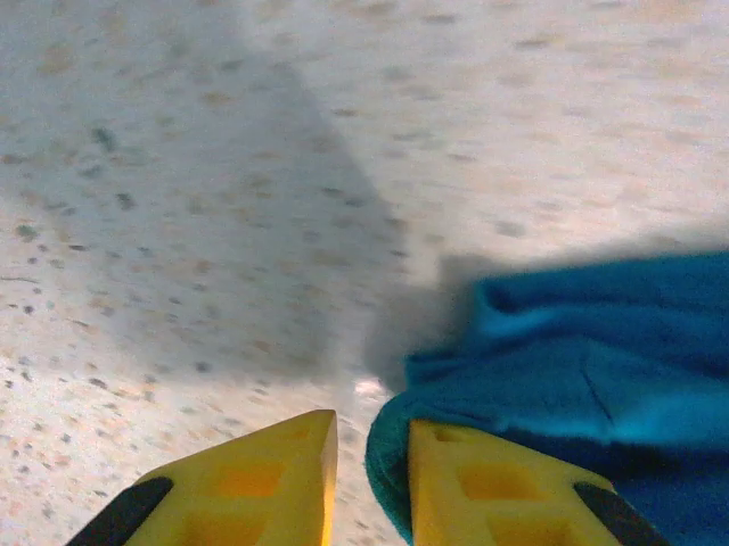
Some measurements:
How far into the scene is the point at column 68, row 431, counting from the camera? Answer in a sentence.
=> The point at column 68, row 431 sits 0.109 metres from the camera.
need distance the point at column 275, row 192 to the point at column 212, row 256
Answer in a sentence.
=> The segment joining the point at column 275, row 192 and the point at column 212, row 256 has a length of 0.019 metres.
camera to the point at column 212, row 256 distance pls
Answer in a sentence.
=> The camera is separated from the point at column 212, row 256 by 0.091 metres.
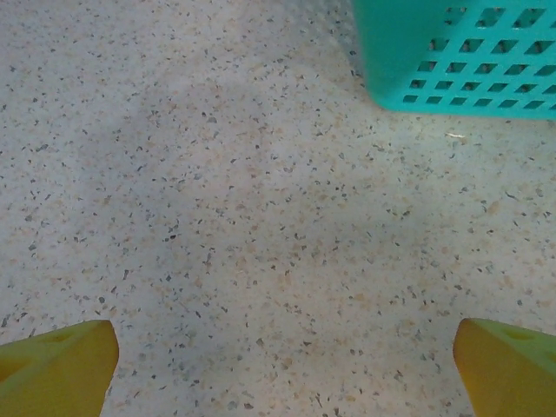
How far into the scene is the point at column 463, row 154, counting from the camera? Answer in a sentence.
=> The point at column 463, row 154 sits 0.165 metres from the camera.
need distance the point at column 182, row 243 to the point at column 463, row 154
Answer in a sentence.
=> The segment joining the point at column 182, row 243 and the point at column 463, row 154 has a length of 0.143 metres.
camera to the point at column 107, row 115 distance pls
Answer in a sentence.
=> The camera is separated from the point at column 107, row 115 by 0.199 metres.
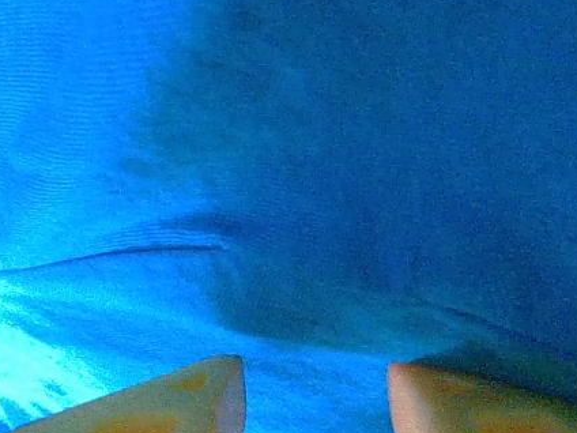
How far into the scene is the point at column 274, row 76, counting from the camera? Answer in a sentence.
=> The point at column 274, row 76 sits 0.065 metres from the camera.
need distance the point at column 336, row 229 to the point at column 87, row 289
Answer in a sentence.
=> The segment joining the point at column 336, row 229 and the point at column 87, row 289 has a length of 0.060 metres.
camera to the point at column 87, row 289 distance pls
Answer in a sentence.
=> The camera is separated from the point at column 87, row 289 by 0.110 metres.
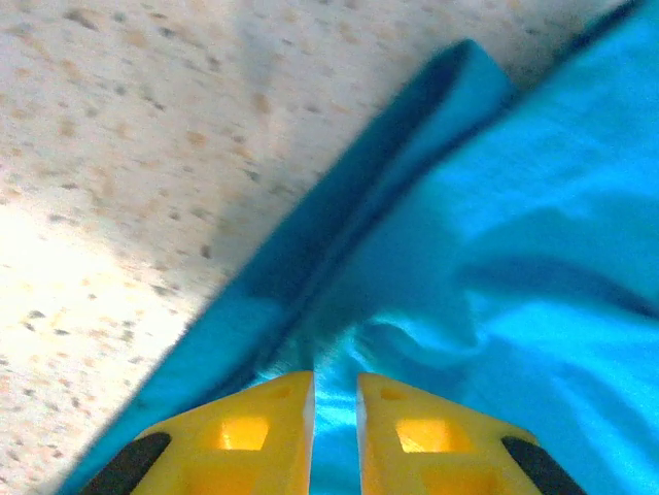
How far into the scene is the point at column 558, row 24, counting from the camera? Answer in a sentence.
=> The point at column 558, row 24 sits 0.108 metres from the camera.
need distance the point at column 145, row 57 to the point at column 27, row 240
Answer in a sentence.
=> The segment joining the point at column 145, row 57 and the point at column 27, row 240 has a length of 0.051 metres.
camera to the point at column 27, row 240 distance pls
Answer in a sentence.
=> The camera is separated from the point at column 27, row 240 by 0.093 metres.
